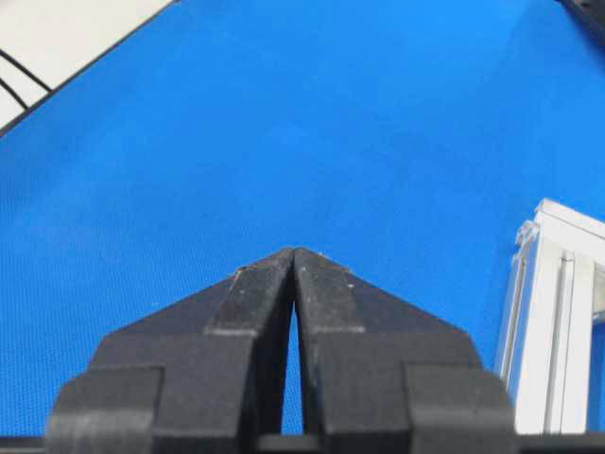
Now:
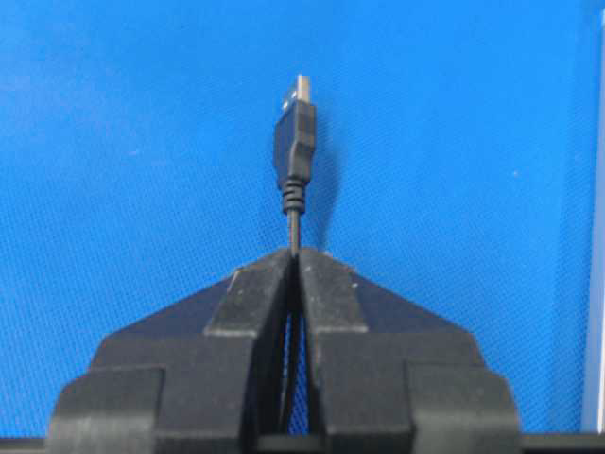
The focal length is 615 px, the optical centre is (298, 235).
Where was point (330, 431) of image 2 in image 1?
on the gripper
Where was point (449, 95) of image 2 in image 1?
hidden
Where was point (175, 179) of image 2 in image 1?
hidden
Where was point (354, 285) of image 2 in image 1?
on the gripper
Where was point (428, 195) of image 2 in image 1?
hidden
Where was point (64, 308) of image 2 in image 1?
hidden
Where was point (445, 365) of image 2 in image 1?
on the gripper
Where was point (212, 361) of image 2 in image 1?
on the gripper
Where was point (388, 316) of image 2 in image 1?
on the gripper
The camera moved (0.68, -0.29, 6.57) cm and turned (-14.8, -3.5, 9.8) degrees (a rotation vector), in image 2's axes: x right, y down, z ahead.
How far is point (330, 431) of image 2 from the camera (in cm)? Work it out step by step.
In image 1: it moves with the camera, so can't triangulate
Depth ≈ 7.6 cm
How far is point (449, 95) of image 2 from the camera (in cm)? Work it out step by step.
In image 1: hidden, so can't triangulate
Depth ≈ 20.9 cm
